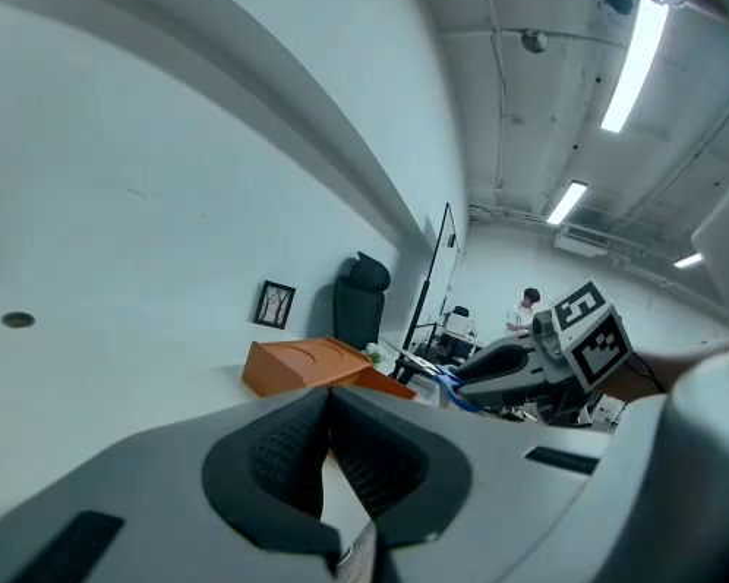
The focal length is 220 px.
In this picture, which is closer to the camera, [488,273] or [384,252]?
[384,252]

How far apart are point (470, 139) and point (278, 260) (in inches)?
133.77

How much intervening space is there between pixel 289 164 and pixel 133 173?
48.9cm

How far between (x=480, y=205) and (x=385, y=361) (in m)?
4.807

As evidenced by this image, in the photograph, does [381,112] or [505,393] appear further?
[381,112]

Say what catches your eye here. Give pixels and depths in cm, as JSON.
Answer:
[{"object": "pale grey wall", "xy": [151, 128], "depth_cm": 28.2}]

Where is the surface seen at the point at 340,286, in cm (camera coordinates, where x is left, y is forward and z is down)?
(11.2, 103.1, -2.4)

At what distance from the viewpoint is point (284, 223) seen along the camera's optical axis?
0.739 meters

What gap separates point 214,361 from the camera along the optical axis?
0.403 m

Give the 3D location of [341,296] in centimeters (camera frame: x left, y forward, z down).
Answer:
(10.7, 104.8, 2.5)

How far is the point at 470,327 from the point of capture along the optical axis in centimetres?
356.4

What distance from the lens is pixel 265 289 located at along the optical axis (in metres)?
0.718

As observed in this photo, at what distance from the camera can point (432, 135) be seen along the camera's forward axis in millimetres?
1464

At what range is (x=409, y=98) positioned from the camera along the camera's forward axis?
99.3 cm

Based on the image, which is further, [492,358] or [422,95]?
[422,95]

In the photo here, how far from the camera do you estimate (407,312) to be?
8.501 ft

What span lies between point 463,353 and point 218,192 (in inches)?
168.96

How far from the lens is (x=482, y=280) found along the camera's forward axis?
5.326 metres
